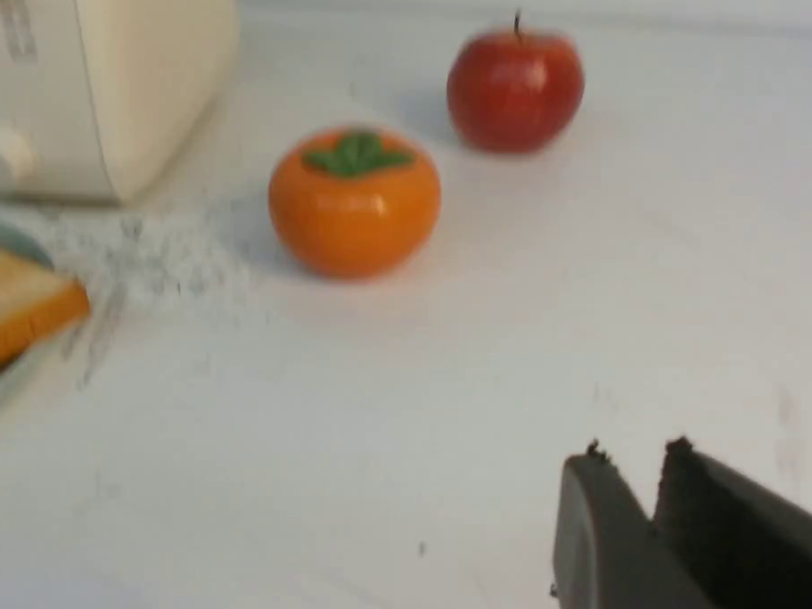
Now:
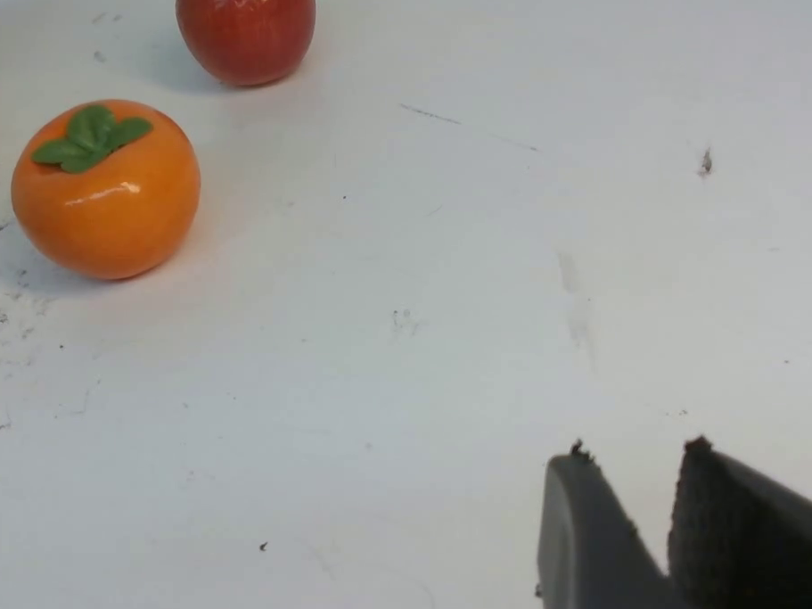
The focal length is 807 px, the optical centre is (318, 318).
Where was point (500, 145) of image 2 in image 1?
[730, 280]
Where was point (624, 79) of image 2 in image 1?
out of view
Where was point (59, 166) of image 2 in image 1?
[323, 167]
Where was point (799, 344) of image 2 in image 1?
out of view
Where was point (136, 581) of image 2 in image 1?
[291, 546]
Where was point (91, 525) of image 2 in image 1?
[259, 482]
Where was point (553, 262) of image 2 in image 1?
[765, 404]
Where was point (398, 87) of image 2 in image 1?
[636, 198]
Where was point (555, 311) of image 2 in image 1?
[758, 449]
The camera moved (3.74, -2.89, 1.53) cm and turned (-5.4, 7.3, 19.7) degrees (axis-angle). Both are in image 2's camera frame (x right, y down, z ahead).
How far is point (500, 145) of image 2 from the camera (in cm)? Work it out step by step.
Match in image 1: (730, 280)
Lens distortion: small
Without the rotation = (730, 280) rotated by (5.4, -7.3, -19.7) degrees = (567, 93)
Disparity in x = 567 − 500 = 67 px
Pixels from centre = 567 − 318 = 249 px
Depth = (focal length × move right − pixels from centre × move ahead) ÷ disparity = (807 × 3.74 − 249 × 1.53) ÷ 67 = (3018.18 − 380.97) ÷ 67 = 2637.21 ÷ 67 = 39.4 cm
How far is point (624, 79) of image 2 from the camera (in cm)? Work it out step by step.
Match in image 1: out of view, so can't triangulate
Depth ≈ 41.7 cm
